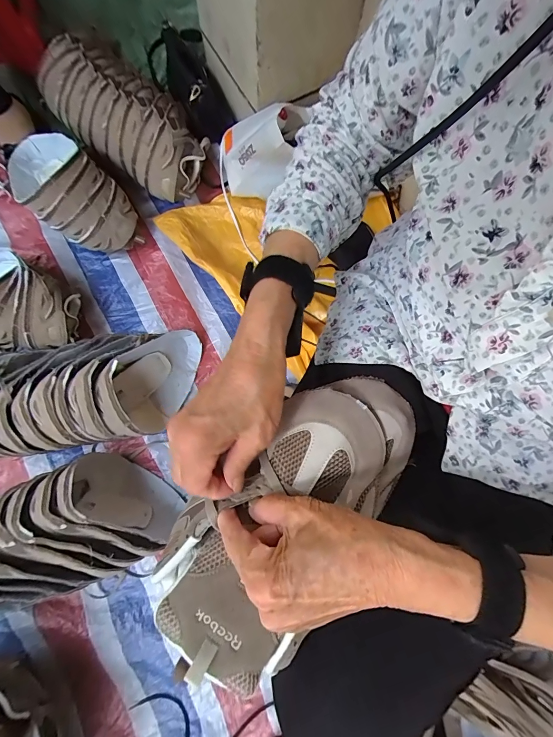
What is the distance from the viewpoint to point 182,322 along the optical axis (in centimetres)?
78.1

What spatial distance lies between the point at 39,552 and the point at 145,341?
0.41m

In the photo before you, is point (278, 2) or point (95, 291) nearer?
point (278, 2)

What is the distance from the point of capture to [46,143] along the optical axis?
0.78 m

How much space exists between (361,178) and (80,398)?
0.56m

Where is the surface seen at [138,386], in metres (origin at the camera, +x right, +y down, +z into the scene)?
(-0.292, 0.039, 0.705)

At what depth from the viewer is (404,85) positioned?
22.6 cm

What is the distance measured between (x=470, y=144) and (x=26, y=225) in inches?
40.24

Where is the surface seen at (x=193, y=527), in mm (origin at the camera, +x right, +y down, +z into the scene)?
(-67, 128, 269)

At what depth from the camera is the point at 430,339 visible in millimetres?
274

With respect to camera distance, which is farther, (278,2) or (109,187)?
(109,187)

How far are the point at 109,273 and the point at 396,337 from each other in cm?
75.5

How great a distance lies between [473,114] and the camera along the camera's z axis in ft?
0.64

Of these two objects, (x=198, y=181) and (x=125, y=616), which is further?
(x=198, y=181)

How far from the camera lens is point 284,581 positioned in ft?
0.64

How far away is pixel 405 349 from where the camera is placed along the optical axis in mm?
310

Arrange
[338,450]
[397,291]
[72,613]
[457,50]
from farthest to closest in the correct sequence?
1. [72,613]
2. [397,291]
3. [338,450]
4. [457,50]

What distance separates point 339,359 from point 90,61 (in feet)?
3.27

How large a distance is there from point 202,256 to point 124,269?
0.24 m

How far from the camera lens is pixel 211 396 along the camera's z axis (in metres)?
0.23

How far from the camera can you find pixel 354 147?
283 mm

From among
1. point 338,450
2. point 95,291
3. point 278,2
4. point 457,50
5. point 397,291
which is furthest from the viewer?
point 95,291

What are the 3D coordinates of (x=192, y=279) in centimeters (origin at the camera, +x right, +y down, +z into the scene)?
(-20.7, -21.8, 81.5)
